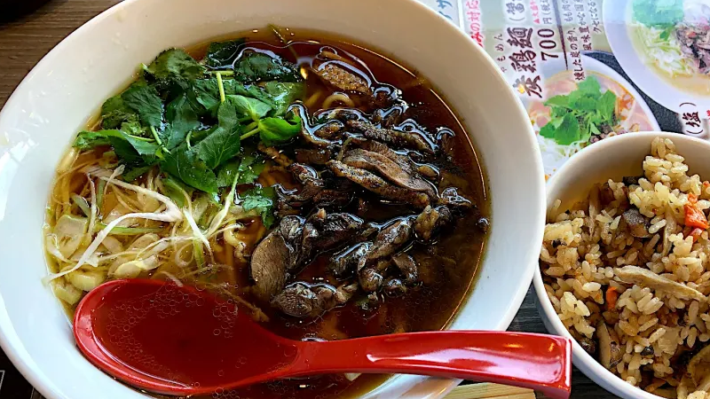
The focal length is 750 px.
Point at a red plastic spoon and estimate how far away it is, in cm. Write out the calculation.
Location: (255, 354)
Opposite edges: (74, 332), (567, 368)
Apparent size = √((567 − 74)² + (368 − 332)²) = 494 px
Real size ≈ 16.3 cm
Depth = focal length × real size / apparent size = 750 × 16.3 / 494 = 24.7 cm
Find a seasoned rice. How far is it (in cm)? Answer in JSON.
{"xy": [668, 281], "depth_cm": 27.1}
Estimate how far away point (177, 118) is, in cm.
28.2
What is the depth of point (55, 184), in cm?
26.8
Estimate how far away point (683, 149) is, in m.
0.30
